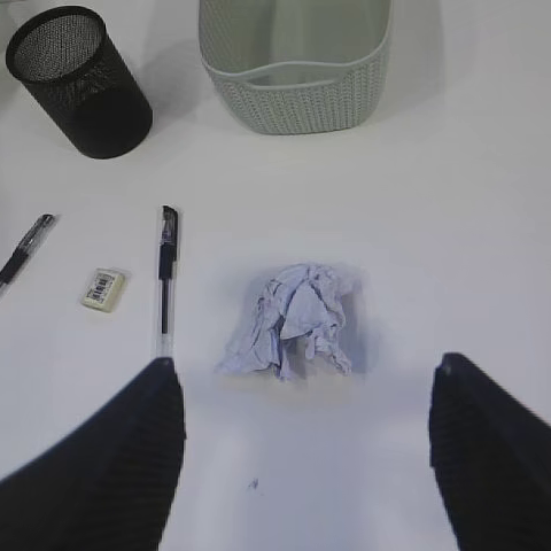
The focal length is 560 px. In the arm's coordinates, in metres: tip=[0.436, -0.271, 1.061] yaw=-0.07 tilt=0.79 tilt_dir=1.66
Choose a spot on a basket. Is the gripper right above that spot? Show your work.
Basket: pixel (296, 66)
Where the gripper would land: (360, 430)
Error right in the picture ≈ -0.030 m
Error up in the picture ≈ 0.245 m
Picture right, in the arm's axes = (cos(yaw), sin(yaw)) = (cos(-0.07), sin(-0.07)) = (0.998, -0.070)
Picture up, in the arm's axes = (-sin(yaw), cos(yaw)) = (0.070, 0.998)
Move = error right · picture right + error up · picture up = -0.030 · (0.998, -0.070) + 0.245 · (0.070, 0.998) = (-0.013, 0.247) m
Goal = tip + move = (0.436, -0.271) + (-0.013, 0.247) = (0.423, -0.024) m
Length of the move = √((-0.013)² + 0.247²) = 0.247 m
Lined up (within 0.02 m)? 0.247 ≥ 0.02, so no
